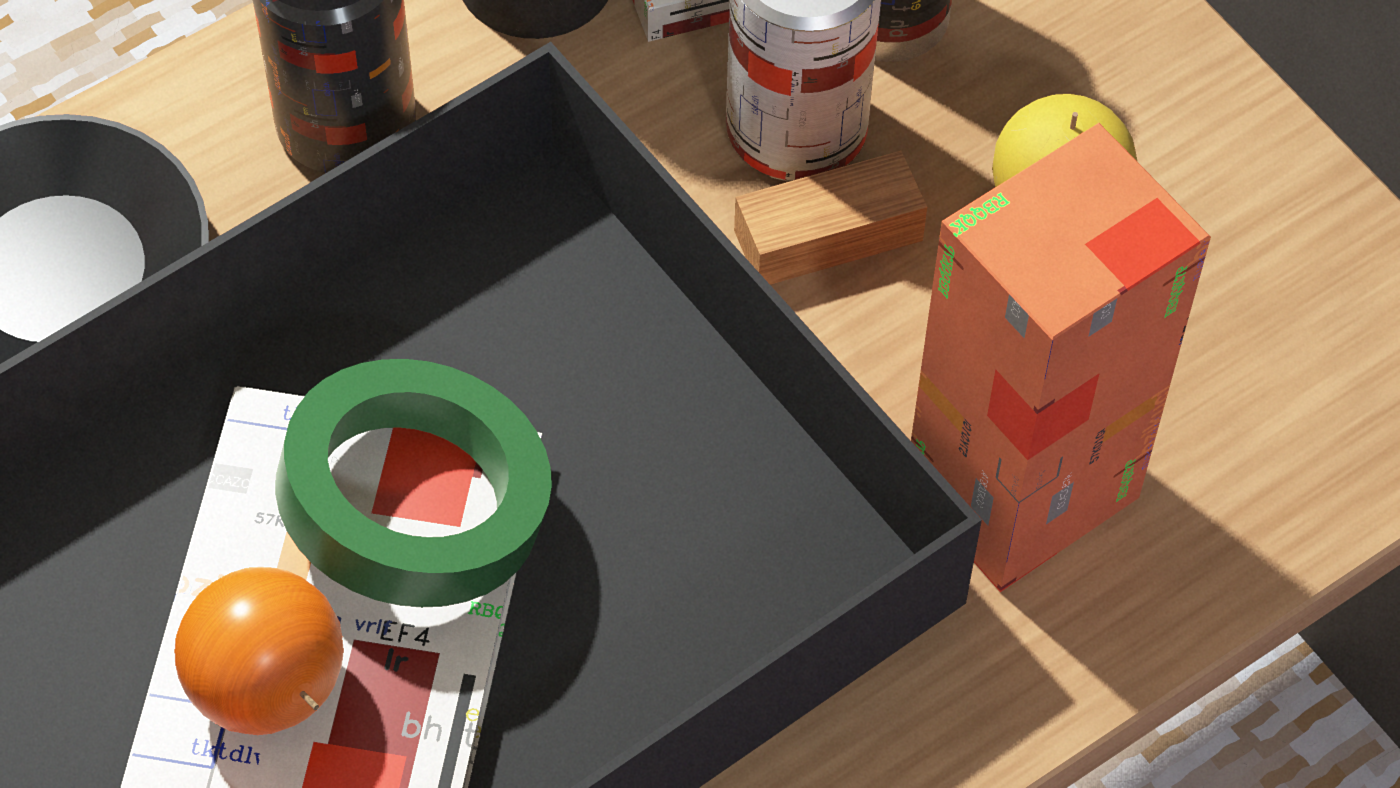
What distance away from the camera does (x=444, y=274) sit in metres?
1.420

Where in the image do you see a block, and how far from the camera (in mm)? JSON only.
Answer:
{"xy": [830, 218], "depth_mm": 1408}

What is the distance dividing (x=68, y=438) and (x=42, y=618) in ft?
0.287

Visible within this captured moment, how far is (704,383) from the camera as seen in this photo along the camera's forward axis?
139.2 cm

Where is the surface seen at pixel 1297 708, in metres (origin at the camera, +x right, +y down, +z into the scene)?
(0.400, 0.211, 2.110)

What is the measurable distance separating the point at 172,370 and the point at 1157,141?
464mm

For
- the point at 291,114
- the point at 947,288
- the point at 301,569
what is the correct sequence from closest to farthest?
the point at 947,288
the point at 301,569
the point at 291,114

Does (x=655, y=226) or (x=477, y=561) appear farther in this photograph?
(x=655, y=226)

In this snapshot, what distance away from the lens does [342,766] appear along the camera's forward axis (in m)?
1.277

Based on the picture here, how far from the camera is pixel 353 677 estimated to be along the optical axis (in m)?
1.298

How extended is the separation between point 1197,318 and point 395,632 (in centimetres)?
39.0

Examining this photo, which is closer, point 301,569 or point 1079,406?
point 1079,406

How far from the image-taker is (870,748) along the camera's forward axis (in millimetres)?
1307

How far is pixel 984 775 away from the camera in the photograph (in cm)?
130.1

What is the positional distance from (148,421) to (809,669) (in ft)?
1.047

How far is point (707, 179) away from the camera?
145.2 centimetres

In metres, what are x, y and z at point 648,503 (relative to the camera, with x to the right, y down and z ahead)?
(-0.022, 0.047, 1.361)

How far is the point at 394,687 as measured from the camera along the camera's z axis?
4.250ft
